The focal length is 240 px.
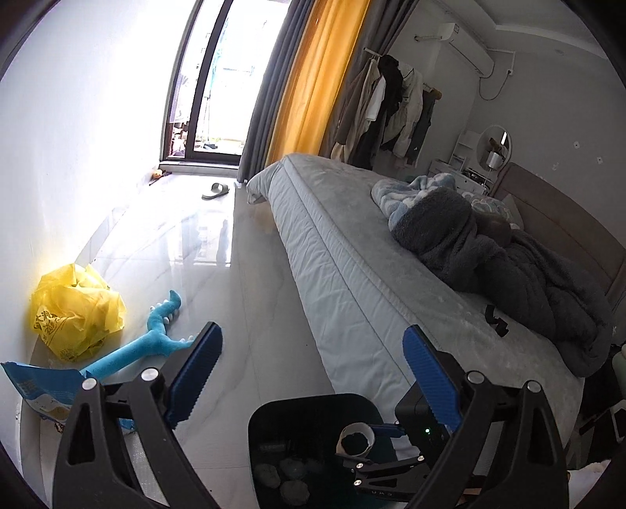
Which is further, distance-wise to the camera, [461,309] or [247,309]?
[247,309]

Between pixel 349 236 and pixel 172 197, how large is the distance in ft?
4.385

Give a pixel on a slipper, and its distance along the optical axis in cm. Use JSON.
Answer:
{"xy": [215, 191], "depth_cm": 152.7}

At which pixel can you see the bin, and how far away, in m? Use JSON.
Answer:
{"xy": [289, 415], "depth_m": 0.325}

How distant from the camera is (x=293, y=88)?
145.7 cm

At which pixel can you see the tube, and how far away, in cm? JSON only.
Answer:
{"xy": [355, 438], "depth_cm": 25.2}

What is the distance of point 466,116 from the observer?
2.019 m

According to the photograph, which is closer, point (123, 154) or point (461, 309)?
point (461, 309)

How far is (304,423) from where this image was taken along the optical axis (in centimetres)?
33.3

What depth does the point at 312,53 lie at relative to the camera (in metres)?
1.293

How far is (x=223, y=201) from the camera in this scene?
146.3cm

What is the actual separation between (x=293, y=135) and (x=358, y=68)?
2.548 feet

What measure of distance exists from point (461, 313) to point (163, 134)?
226.3 centimetres

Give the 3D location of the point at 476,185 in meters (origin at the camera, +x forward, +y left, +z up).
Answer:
(1.834, -1.588, 0.709)

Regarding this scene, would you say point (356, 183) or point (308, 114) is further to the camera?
point (308, 114)

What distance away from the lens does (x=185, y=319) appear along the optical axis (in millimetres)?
702

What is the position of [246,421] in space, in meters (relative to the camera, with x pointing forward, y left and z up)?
(0.498, 0.165, -0.415)

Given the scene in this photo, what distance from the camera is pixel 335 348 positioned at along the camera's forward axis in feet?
1.547

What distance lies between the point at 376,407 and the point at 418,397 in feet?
0.844

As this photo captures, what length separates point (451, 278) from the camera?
0.421 m
